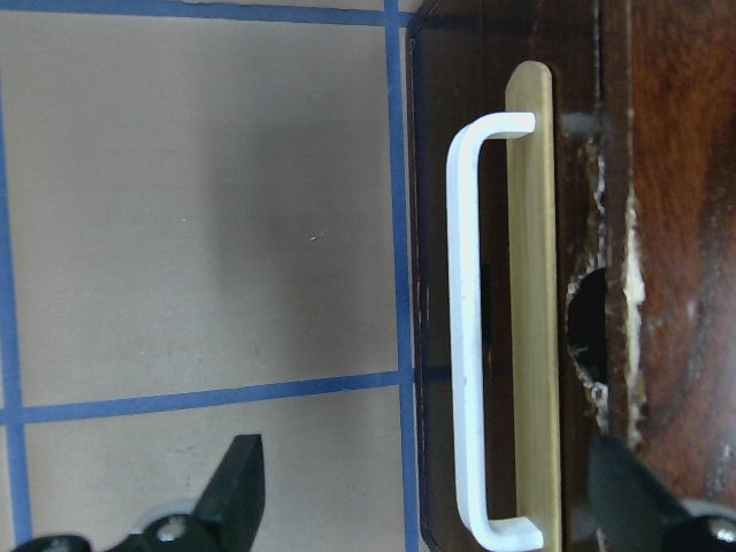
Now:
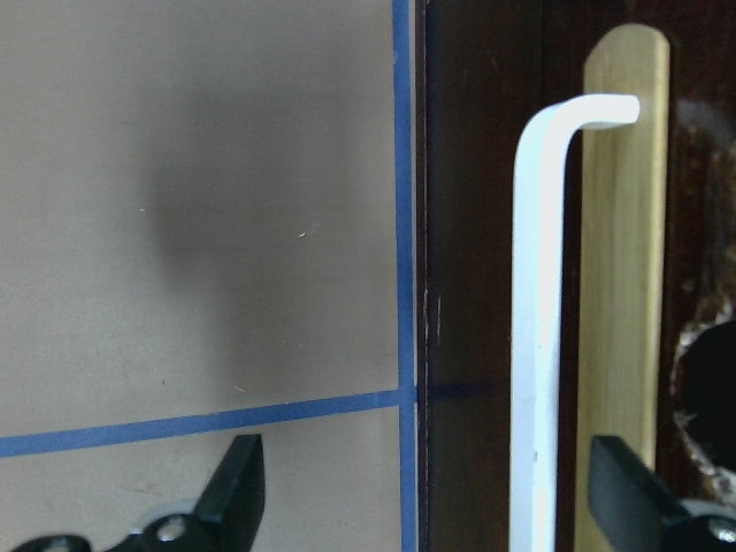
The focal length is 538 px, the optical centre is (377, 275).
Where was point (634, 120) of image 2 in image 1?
[532, 130]
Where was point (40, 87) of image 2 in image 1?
[107, 125]
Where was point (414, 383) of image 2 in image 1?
[412, 366]
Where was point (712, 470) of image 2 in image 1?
[591, 385]
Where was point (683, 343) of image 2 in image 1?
[570, 291]
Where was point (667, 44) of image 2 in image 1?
[550, 74]
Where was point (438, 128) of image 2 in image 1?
[423, 146]
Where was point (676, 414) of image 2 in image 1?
[569, 347]
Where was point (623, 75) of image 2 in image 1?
[526, 98]
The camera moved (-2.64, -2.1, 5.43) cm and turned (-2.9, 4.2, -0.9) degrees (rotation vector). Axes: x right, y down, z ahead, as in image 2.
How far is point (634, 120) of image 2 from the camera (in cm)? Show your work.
In image 1: (532, 130)
Lens distortion: small
Without the rotation = (532, 130) rotated by (2.9, -4.2, 0.9) degrees = (494, 105)
Shift in x = 494 - 634 = -140 px
Pixels from centre = 494 - 377 = 117 px
Depth = (focal length · move right - pixels from centre · move ahead) / shift = (538 · (-2.64) - 117 · 5.43) / (-140) = (-1420.32 - 635.31) / (-140) = -2055.63 / (-140) = 14.7 cm
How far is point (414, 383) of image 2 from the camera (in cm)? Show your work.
In image 1: (412, 366)
Lens distortion: small
Without the rotation = (412, 366) rotated by (2.9, -4.2, 0.9) degrees = (371, 338)
Shift in y = 338 - 383 = -45 px
Pixels from centre = 338 - 275 = 63 px
Depth = (focal length · move down - pixels from centre · move ahead) / shift = (538 · (-2.1) - 63 · 5.43) / (-45) = (-1129.8 - 342.09) / (-45) = -1471.89 / (-45) = 32.7 cm
